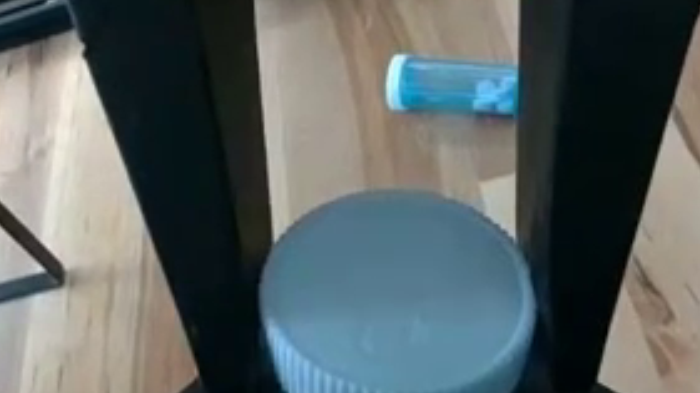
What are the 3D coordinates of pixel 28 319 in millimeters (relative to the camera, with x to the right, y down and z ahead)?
(-156, 60, 383)

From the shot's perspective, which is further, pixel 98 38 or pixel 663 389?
pixel 663 389

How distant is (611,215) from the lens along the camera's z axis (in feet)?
0.262

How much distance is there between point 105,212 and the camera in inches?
16.20

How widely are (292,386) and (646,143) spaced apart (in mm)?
42

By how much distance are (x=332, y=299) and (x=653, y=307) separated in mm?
257

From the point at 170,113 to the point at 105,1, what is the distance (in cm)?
1.1

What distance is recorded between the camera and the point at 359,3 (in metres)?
0.456

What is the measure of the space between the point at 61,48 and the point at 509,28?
28.1 cm

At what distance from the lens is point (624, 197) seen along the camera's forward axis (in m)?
0.080

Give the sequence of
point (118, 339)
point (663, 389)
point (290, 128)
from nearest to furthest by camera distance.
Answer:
point (663, 389) → point (118, 339) → point (290, 128)

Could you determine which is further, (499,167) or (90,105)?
(90,105)

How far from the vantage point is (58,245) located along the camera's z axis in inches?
16.04

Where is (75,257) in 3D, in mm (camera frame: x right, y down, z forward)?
(-138, 31, 399)

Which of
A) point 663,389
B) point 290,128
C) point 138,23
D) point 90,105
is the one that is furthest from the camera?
point 90,105

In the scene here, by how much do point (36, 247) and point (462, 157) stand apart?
0.202 m

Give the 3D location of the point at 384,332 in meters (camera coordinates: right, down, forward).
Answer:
(0.003, 0.013, 0.078)

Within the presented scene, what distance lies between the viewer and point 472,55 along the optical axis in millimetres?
409

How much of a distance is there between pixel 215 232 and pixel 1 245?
0.380 meters

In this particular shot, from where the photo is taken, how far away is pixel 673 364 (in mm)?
293

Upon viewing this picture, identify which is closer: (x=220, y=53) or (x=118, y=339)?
(x=220, y=53)

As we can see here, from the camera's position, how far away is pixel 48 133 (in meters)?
0.463

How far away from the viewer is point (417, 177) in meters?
0.374
